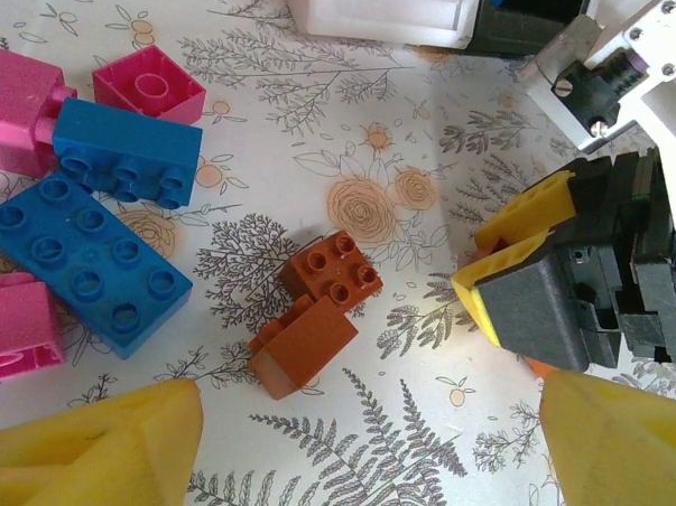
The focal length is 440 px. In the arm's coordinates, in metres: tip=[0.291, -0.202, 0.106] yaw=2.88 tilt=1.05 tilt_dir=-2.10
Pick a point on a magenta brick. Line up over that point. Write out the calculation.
Magenta brick: at (142, 83)
Going straight down, the gripper lands at: (268, 441)
Offset right in the image ≈ -0.075 m
Offset up in the image ≈ 0.134 m
Image right, in the arm's axes = (cos(yaw), sin(yaw)) = (cos(2.88), sin(2.88)) = (-0.966, 0.259)
Image up, in the arm's axes = (-sin(yaw), cos(yaw)) = (-0.259, -0.966)
Move = offset right * image right + offset up * image up = -0.075 * (-0.966, 0.259) + 0.134 * (-0.259, -0.966) = (0.038, -0.149) m
New position = tip + move = (0.291, -0.202) + (0.038, -0.149) = (0.329, -0.351) m
Length of the move = sqrt(0.038^2 + (-0.149)^2) = 0.154 m
Lined up before moving (within 0.02 m)? 0.154 >= 0.02, so no
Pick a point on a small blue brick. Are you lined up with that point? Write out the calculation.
Small blue brick: at (120, 288)
Going straight down, the gripper lands at: (268, 441)
Offset right in the image ≈ -0.061 m
Offset up in the image ≈ 0.043 m
Image right, in the arm's axes = (cos(yaw), sin(yaw)) = (cos(2.88), sin(2.88)) = (-0.966, 0.259)
Image up, in the arm's axes = (-sin(yaw), cos(yaw)) = (-0.259, -0.966)
Move = offset right * image right + offset up * image up = -0.061 * (-0.966, 0.259) + 0.043 * (-0.259, -0.966) = (0.048, -0.057) m
New position = tip + move = (0.291, -0.202) + (0.048, -0.057) = (0.339, -0.259) m
Length of the move = sqrt(0.048^2 + (-0.057)^2) = 0.075 m
Lined up (within 0.02 m)? 0.075 >= 0.02, so no
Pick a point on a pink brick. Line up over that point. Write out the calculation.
Pink brick: at (34, 91)
Going straight down, the gripper lands at: (268, 441)
Offset right in the image ≈ -0.105 m
Offset up in the image ≈ 0.105 m
Image right, in the arm's axes = (cos(yaw), sin(yaw)) = (cos(2.88), sin(2.88)) = (-0.966, 0.259)
Image up, in the arm's axes = (-sin(yaw), cos(yaw)) = (-0.259, -0.966)
Move = offset right * image right + offset up * image up = -0.105 * (-0.966, 0.259) + 0.105 * (-0.259, -0.966) = (0.074, -0.129) m
New position = tip + move = (0.291, -0.202) + (0.074, -0.129) = (0.365, -0.331) m
Length of the move = sqrt(0.074^2 + (-0.129)^2) = 0.149 m
Lined up before moving (within 0.02 m)? 0.149 >= 0.02, so no
